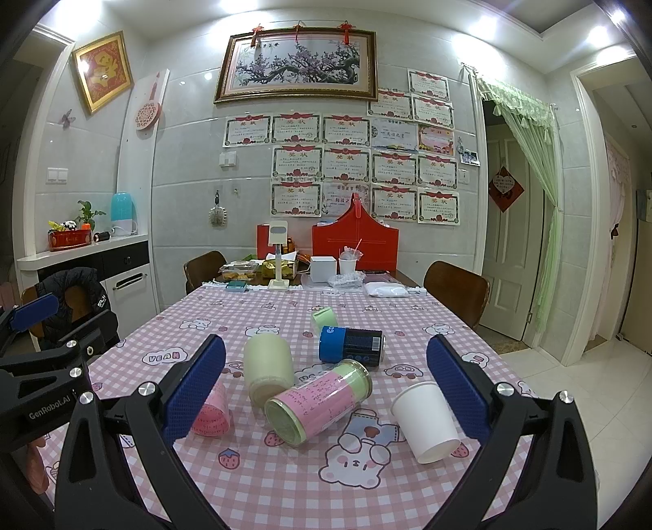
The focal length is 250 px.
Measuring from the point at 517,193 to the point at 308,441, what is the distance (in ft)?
7.911

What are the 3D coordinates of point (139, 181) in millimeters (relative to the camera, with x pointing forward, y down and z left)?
(1252, -551, 1216)

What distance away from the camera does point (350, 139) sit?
49.90 inches

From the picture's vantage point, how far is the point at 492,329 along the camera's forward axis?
80.41 inches

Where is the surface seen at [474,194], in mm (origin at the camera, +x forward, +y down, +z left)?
(1327, -442, -931)

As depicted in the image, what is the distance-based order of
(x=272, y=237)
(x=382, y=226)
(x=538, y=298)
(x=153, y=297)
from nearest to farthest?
(x=272, y=237)
(x=382, y=226)
(x=153, y=297)
(x=538, y=298)

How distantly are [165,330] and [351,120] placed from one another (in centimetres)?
133.2

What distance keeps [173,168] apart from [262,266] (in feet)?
3.093

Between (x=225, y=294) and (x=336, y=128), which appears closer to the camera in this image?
(x=225, y=294)

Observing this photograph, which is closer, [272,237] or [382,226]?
[272,237]

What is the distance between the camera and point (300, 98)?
1.212m

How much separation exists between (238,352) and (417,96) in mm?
1590

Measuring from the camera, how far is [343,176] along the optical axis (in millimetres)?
1309

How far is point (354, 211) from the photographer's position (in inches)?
44.64

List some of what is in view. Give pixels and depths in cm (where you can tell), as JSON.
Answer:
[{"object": "small green cup", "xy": [324, 320]}, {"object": "cream cup", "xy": [267, 367], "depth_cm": 31.1}, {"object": "pink-and-green glass jar", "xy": [318, 400]}, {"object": "pink checked tablecloth", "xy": [285, 481]}, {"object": "white paper cup", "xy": [426, 422], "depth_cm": 22.4}, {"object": "phone stand", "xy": [278, 261], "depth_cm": 88.7}]

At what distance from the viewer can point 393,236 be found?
117.2 cm

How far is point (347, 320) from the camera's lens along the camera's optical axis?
2.076ft

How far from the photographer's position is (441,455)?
0.667 ft
